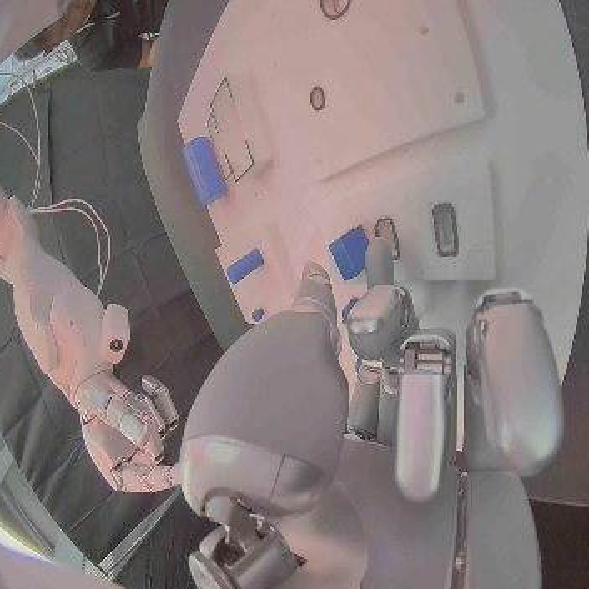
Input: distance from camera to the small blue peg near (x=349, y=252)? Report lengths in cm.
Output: approximately 13.3 centimetres
